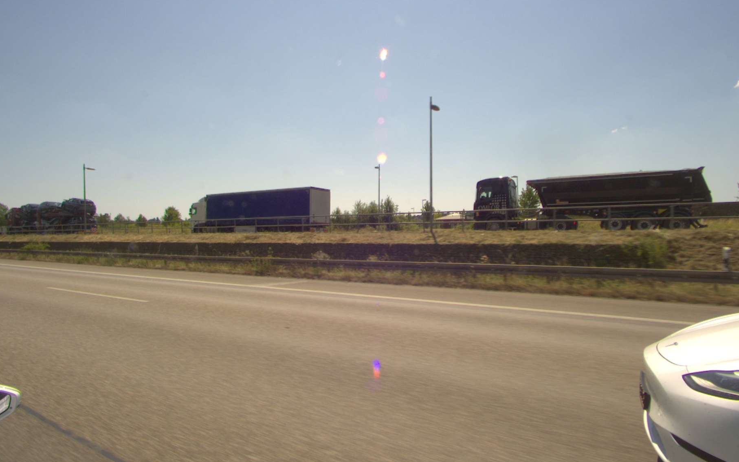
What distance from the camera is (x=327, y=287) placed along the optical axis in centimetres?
1358

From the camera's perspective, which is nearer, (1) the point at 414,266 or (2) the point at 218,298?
(2) the point at 218,298

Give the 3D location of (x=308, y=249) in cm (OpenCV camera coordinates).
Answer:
(-320, 91, 2090)

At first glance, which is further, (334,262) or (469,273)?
(334,262)

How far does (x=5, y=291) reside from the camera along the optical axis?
1229 cm

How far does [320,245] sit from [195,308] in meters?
11.5

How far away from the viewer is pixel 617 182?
20.6 m

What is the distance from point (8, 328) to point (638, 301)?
45.0 feet

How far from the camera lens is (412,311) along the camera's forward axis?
8844 millimetres

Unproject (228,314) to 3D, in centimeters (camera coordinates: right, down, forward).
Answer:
(-299, 170, 849)

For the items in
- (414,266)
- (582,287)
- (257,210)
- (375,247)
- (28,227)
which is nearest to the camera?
(582,287)

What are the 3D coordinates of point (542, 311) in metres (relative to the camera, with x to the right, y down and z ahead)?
(3.86, 1.72, 8.83)

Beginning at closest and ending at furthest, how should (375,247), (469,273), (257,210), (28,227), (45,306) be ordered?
(45,306)
(469,273)
(375,247)
(257,210)
(28,227)

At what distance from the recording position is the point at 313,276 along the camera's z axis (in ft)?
54.0

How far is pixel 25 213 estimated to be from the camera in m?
52.9

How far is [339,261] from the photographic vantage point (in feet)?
53.1

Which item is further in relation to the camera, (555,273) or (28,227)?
(28,227)

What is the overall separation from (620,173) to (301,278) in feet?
57.4

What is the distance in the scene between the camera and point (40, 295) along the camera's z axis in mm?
11498

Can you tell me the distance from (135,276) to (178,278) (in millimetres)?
2481

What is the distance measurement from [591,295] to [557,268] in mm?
1202

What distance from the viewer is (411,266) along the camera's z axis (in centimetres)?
1451

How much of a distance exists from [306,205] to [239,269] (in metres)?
14.3
